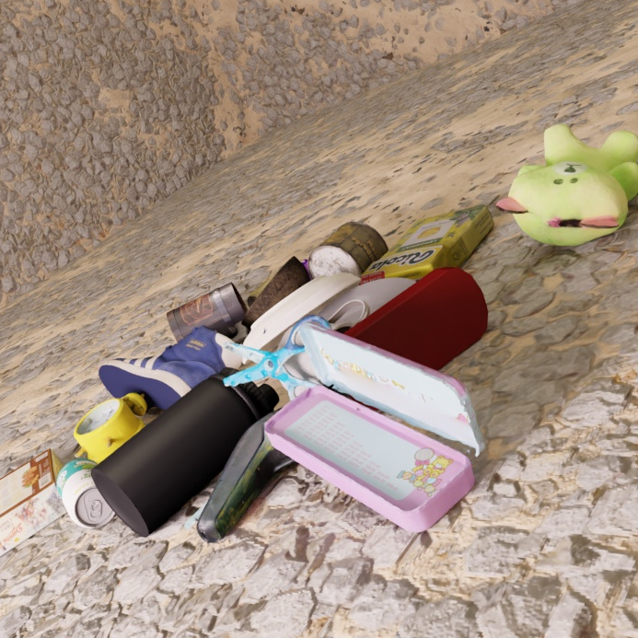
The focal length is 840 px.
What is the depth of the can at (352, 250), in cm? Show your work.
Edge pixels: (311, 279), (372, 227)
Physical span across the view ≈ 11.1 cm
Span in pixels = sqrt((372 - 311)^2 + (279 - 227)^2) = 80 px
Distance from the camera = focal length * physical span / span in pixels = 840 * 11.1 / 80 = 116.5 cm
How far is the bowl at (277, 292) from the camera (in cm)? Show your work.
Edge pixels: (242, 321), (308, 270)
Physical span across the view ≈ 11.7 cm
Span in pixels = sqrt((308 - 242)^2 + (321 - 270)^2) = 83 px
Distance from the camera = focal length * physical span / span in pixels = 840 * 11.7 / 83 = 118.4 cm
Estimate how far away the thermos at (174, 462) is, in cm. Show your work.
Edge pixels: (112, 509), (265, 384)
Physical span across the view ≈ 20.5 cm
Span in pixels = sqrt((265 - 112)^2 + (509 - 384)^2) = 198 px
Distance from the camera = focal length * physical span / span in pixels = 840 * 20.5 / 198 = 87.0 cm
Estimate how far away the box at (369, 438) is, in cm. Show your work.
Edge pixels: (279, 410), (471, 488)
Physical span across the view ≈ 17.1 cm
Span in pixels = sqrt((471 - 279)^2 + (488 - 410)^2) = 207 px
Distance from the camera = focal length * physical span / span in pixels = 840 * 17.1 / 207 = 69.4 cm
